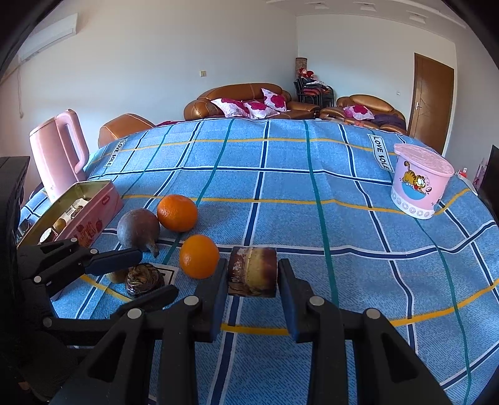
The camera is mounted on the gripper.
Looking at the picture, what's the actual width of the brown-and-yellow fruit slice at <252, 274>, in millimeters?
Approx. 28 mm

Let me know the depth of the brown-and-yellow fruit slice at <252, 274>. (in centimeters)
Approx. 10.2 cm

